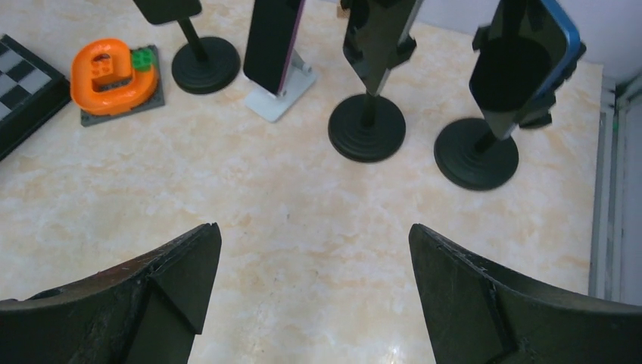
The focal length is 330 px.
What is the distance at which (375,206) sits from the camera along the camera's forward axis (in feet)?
1.45

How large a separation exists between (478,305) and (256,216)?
0.38 metres

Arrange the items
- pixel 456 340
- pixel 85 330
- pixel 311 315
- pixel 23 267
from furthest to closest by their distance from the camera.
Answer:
pixel 23 267 → pixel 311 315 → pixel 456 340 → pixel 85 330

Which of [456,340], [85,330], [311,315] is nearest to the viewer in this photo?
[85,330]

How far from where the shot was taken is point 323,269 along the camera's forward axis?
41.2 cm

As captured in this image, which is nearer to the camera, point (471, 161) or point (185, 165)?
point (471, 161)

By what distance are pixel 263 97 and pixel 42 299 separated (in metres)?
0.47

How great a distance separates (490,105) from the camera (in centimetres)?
30.8

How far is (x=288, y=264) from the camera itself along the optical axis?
0.42 metres

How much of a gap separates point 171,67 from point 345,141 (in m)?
0.33

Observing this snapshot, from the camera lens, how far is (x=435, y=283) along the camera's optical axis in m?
0.11

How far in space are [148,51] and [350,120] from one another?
1.148 ft

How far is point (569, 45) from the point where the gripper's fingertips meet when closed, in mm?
188

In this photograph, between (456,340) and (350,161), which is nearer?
(456,340)

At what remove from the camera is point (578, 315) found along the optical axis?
52 millimetres

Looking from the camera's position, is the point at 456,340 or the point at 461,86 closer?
the point at 456,340

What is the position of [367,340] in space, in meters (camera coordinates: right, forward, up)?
(0.054, 0.380, -0.181)

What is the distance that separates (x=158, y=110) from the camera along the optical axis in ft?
1.69

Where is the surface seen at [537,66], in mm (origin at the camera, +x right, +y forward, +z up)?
(149, 224, 82)

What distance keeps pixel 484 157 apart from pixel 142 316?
1.485 feet

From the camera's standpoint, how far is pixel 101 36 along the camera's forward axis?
1.910 ft

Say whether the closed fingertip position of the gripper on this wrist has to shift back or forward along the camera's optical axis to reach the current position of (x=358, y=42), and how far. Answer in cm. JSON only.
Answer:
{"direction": "forward", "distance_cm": 17.9}

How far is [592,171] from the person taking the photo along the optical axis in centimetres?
44.9

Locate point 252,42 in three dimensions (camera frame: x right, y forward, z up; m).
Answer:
(-0.093, 0.441, 0.192)

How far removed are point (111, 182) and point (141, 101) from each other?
13.2 cm

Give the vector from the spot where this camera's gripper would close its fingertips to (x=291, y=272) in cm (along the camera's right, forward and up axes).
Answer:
(-3.4, 26.4, -9.1)

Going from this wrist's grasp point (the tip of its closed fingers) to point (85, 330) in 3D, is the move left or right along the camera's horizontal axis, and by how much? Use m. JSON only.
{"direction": "left", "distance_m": 0.042}
